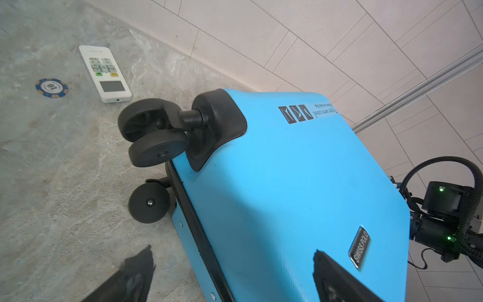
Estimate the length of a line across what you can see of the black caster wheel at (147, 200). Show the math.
True span ≈ 5.7 cm
Edges: (135, 189), (163, 216)
Span in the image = √((163 - 135)² + (216 - 189)²) = 39 px
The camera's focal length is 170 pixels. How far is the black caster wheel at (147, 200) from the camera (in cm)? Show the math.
Depth = focal length · true span / span in the image = 170 · 5.7 / 39 = 24.8 cm
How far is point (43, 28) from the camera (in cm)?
34.3
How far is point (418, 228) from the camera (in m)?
0.365
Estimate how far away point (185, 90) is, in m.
0.455
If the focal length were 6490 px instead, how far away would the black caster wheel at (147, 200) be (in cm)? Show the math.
Depth = focal length · true span / span in the image = 6490 · 5.7 / 39 = 948.5 cm
